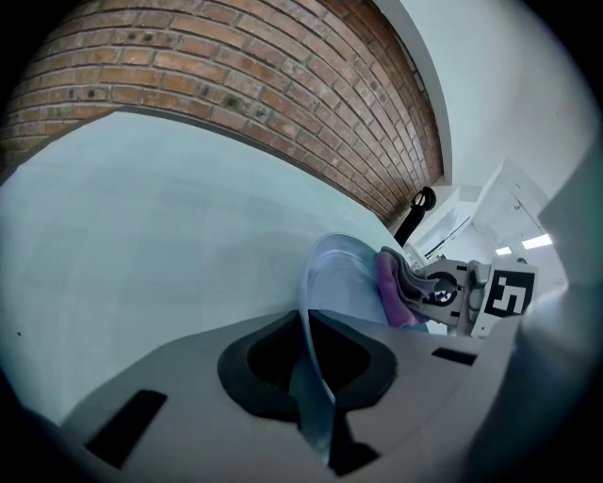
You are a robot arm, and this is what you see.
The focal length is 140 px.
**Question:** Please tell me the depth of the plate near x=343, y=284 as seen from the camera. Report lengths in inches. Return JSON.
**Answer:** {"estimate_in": 6.2}

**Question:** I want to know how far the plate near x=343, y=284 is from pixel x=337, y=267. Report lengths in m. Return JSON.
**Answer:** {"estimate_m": 0.021}

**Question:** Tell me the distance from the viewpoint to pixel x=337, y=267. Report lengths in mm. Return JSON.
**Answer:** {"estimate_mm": 165}

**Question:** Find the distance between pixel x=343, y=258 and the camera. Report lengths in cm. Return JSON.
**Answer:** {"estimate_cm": 18.1}

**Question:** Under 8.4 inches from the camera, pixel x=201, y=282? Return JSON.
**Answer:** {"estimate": true}

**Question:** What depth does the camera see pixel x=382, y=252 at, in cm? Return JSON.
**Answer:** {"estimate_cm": 19.1}

